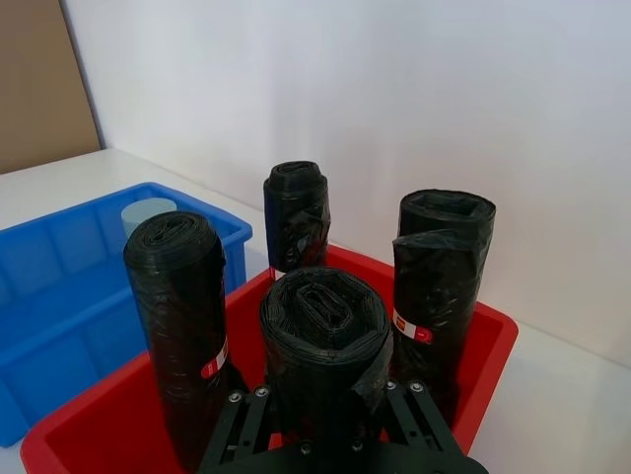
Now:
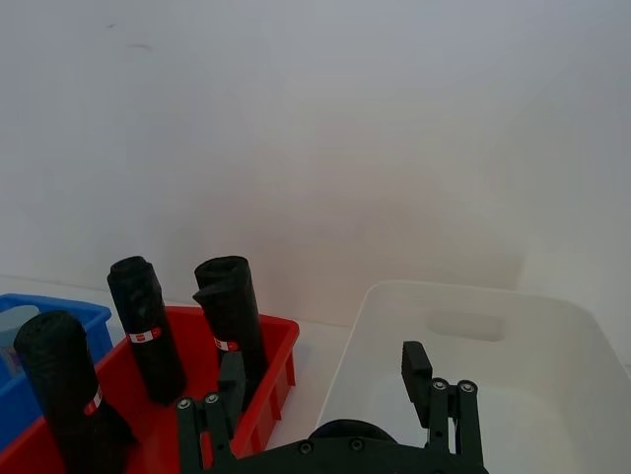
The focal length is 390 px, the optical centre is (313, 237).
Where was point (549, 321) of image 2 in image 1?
out of view
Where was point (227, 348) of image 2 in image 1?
[413, 334]
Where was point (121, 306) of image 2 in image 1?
[273, 228]
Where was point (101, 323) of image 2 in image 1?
[238, 243]
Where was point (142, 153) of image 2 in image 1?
[330, 32]
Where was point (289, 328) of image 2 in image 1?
[503, 327]
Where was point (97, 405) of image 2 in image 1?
[219, 366]
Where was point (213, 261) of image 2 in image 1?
[430, 193]
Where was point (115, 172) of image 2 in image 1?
[290, 57]
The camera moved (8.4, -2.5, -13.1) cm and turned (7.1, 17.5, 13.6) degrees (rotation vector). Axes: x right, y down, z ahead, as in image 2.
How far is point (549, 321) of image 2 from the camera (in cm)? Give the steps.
In image 1: out of view, so can't triangulate
Estimated depth ≈ 34.6 cm
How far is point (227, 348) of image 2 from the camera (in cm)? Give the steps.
In image 1: (413, 334)
Lens distortion: small
Corrected for the turn = (413, 334) rotated by (-7.1, -17.5, -13.6) degrees = (320, 370)
Disparity in x = 320 - 227 = 93 px
Pixels from centre = 320 - 313 = 7 px
Depth = (focal length · move right - pixels from centre · move ahead) / disparity = (390 · 8.4 - 7 · (-13.1)) / 93 = (3276 - (-91.7)) / 93 = 3367.7 / 93 = 36.2 cm
